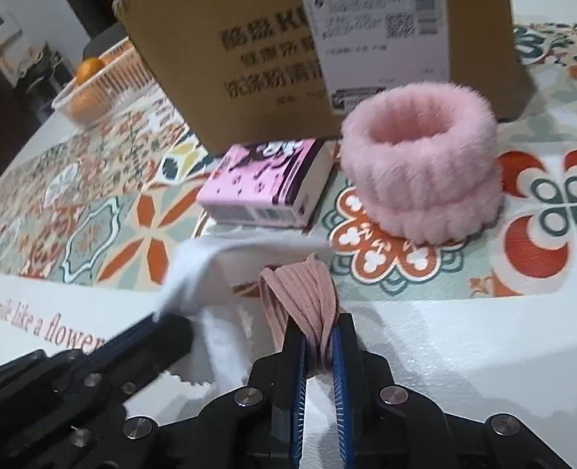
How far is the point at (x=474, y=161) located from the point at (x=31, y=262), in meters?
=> 0.433m
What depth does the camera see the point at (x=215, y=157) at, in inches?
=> 11.5in
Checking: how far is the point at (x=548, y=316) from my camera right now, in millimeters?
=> 120mm
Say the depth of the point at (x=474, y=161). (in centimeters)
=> 13.2cm
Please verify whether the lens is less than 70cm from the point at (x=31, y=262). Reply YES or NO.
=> YES
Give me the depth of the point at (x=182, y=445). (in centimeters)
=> 6.6cm
